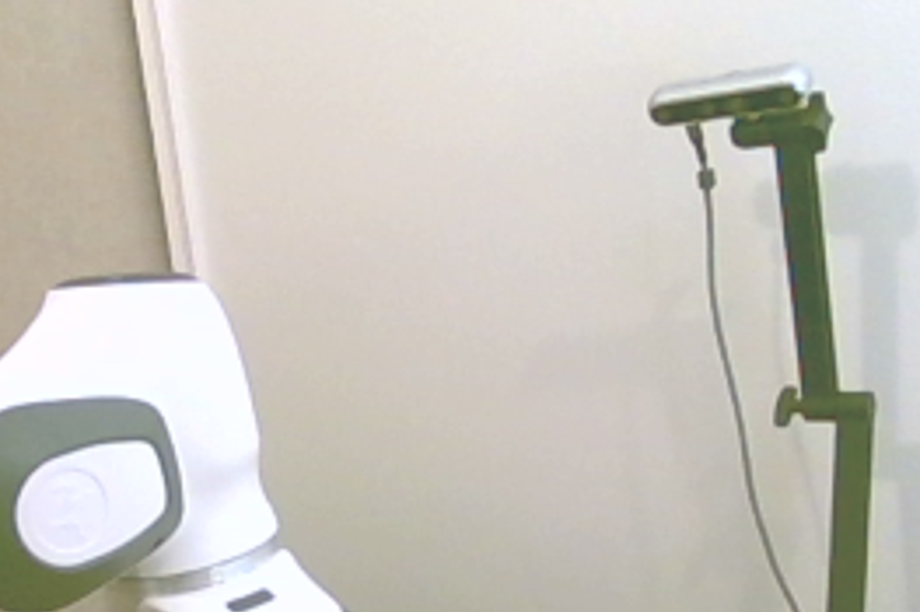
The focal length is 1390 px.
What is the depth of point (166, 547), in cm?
60.5
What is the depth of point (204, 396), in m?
0.598
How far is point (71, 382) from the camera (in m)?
0.564
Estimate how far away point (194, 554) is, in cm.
60.9
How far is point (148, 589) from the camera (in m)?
0.616
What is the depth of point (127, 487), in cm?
55.9
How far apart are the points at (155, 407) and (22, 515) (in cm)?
7.8
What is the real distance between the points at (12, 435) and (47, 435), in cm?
1.3
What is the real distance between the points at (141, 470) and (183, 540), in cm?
5.5
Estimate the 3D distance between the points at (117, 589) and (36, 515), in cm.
10.0
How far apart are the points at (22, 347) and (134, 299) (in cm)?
5.1
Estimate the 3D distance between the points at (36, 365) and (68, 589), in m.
0.092
